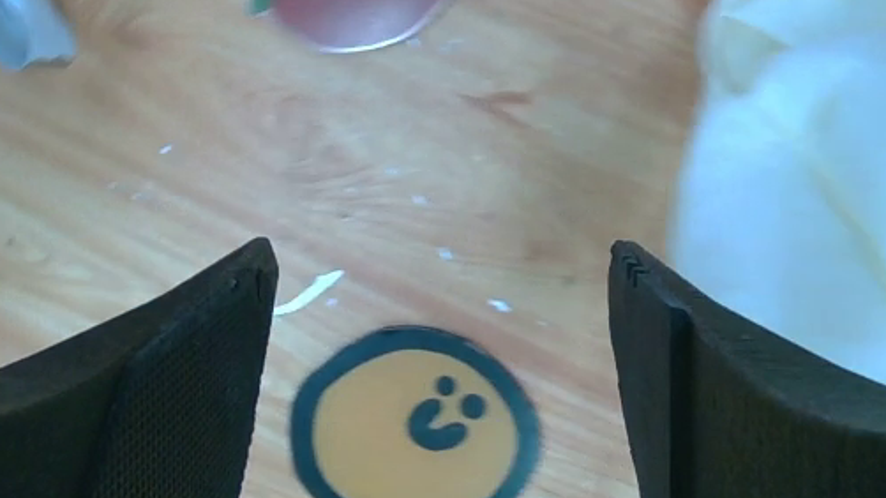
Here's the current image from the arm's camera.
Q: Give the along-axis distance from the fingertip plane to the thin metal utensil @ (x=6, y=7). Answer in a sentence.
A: The forward distance from the fingertips along the gripper's axis to the thin metal utensil @ (x=6, y=7) is 12.7 cm.
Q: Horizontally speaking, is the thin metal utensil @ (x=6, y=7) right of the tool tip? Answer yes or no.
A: no
